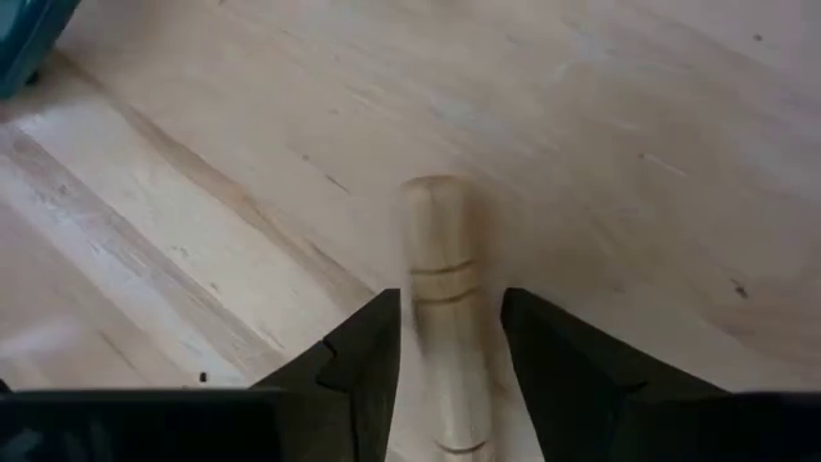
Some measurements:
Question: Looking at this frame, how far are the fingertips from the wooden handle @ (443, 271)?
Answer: 1.1 centimeters.

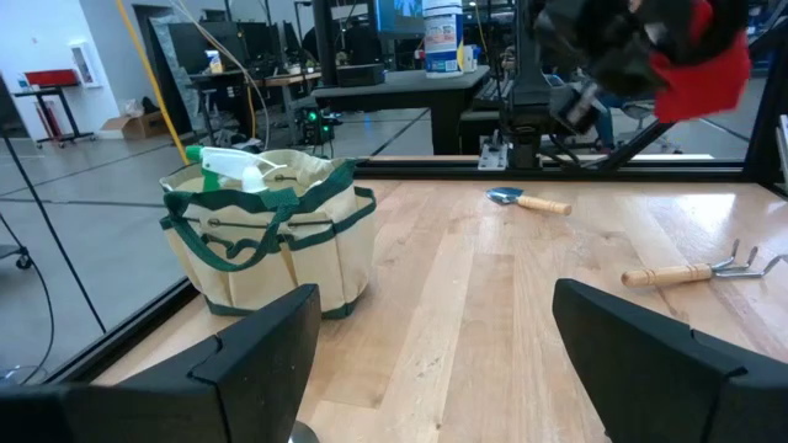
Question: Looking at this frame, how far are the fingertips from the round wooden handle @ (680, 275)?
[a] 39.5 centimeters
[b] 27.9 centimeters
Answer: a

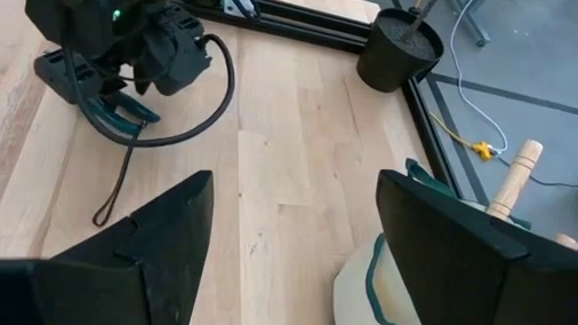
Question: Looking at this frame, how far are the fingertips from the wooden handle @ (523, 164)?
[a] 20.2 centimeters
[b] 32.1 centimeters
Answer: b

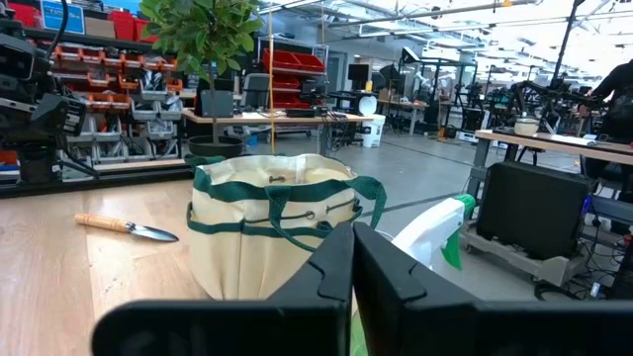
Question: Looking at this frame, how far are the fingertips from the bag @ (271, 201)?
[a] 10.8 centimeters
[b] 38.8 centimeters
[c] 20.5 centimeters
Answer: c

